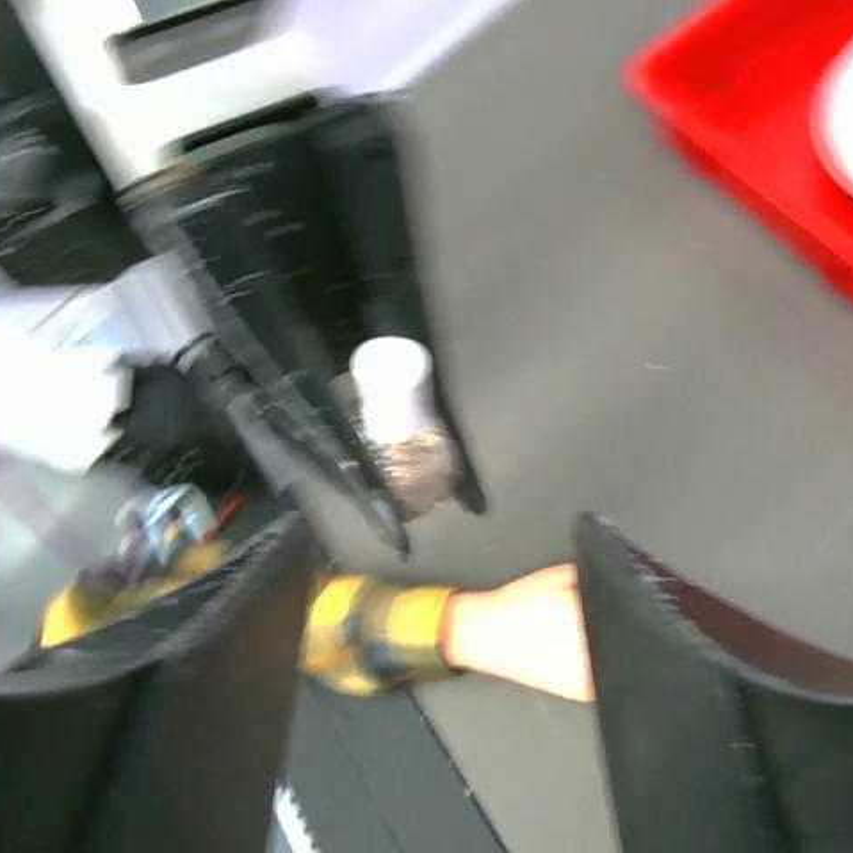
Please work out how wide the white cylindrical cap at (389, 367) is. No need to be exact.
approximately 2 centimeters

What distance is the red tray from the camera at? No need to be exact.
approximately 57 centimeters

